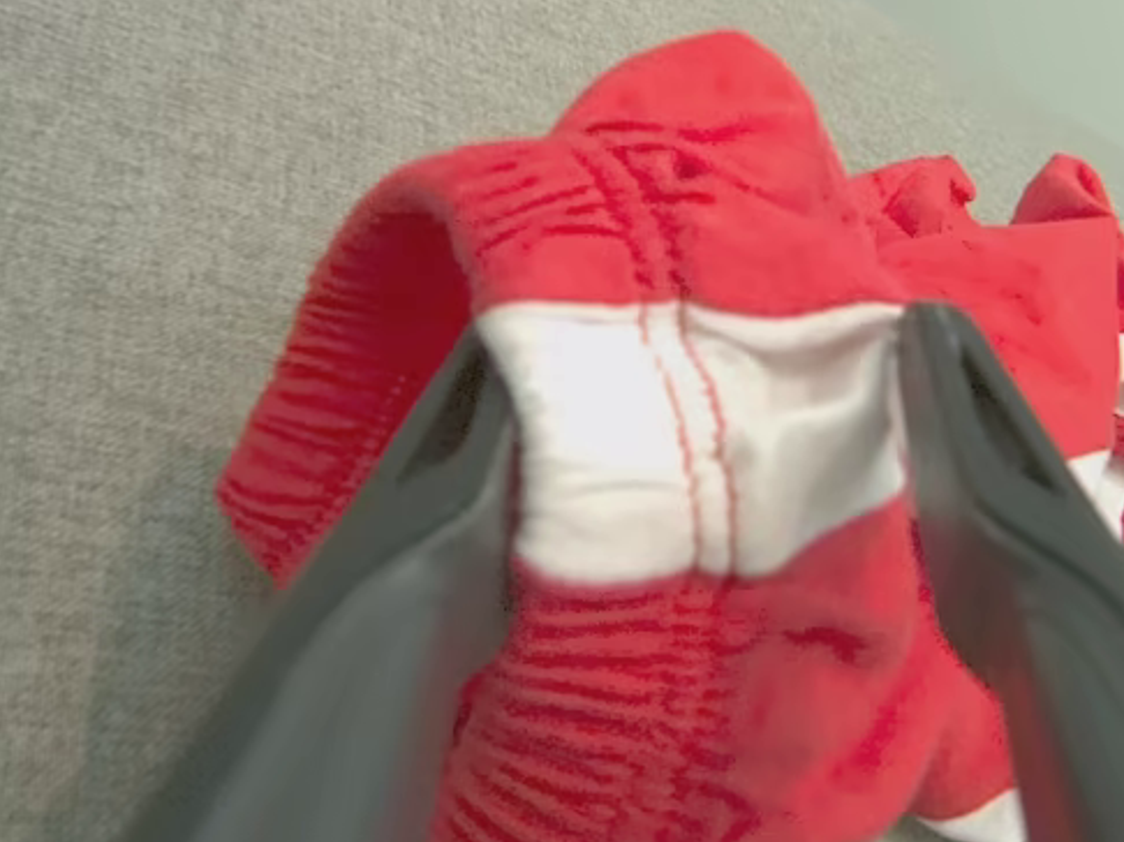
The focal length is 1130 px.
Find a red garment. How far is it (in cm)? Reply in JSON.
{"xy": [722, 708], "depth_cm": 9.5}
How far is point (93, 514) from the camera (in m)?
0.139
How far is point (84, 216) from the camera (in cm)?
16.1
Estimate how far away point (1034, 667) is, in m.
0.072
